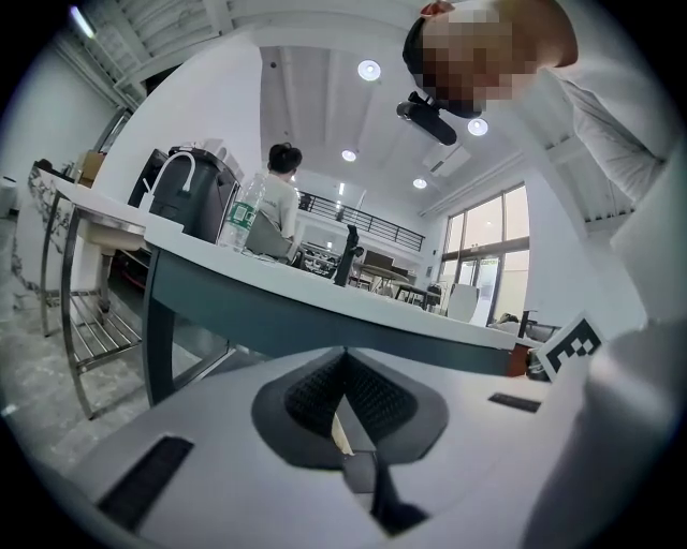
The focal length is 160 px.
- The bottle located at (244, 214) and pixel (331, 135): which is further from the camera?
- pixel (331, 135)
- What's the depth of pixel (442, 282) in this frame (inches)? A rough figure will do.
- 209 inches
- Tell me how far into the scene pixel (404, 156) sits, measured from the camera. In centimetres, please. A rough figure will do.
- 458 centimetres
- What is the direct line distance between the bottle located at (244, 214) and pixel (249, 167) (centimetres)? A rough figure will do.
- 348 centimetres
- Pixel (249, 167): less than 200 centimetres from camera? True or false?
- false
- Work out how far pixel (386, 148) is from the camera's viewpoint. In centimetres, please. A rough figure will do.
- 453 centimetres
